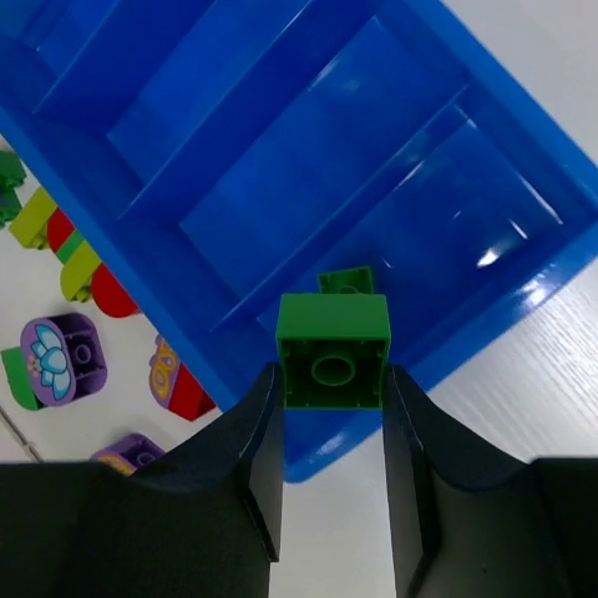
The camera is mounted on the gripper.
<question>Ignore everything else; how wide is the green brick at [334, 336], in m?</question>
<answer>0.03 m</answer>
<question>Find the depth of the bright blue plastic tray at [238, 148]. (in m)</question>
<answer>0.30 m</answer>
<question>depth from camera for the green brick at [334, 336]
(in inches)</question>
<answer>5 in</answer>
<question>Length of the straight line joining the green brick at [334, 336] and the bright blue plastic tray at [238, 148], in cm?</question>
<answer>20 cm</answer>
